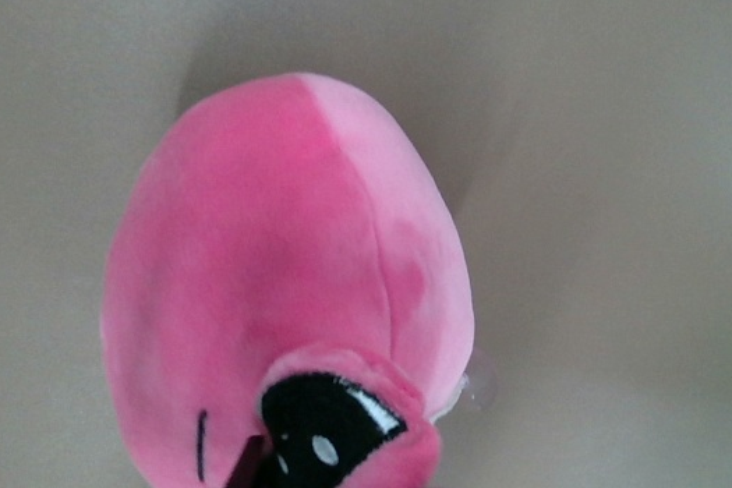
Operator: If the gripper moves 20 millimetres in the direction it points, is it still short of the pink toy, or not?
Robot: No
Operator: Sideways, where's the pink toy compared to the fingertips? Roughly is fine. Say it as you would aloud.
Robot: Fourteen millimetres left
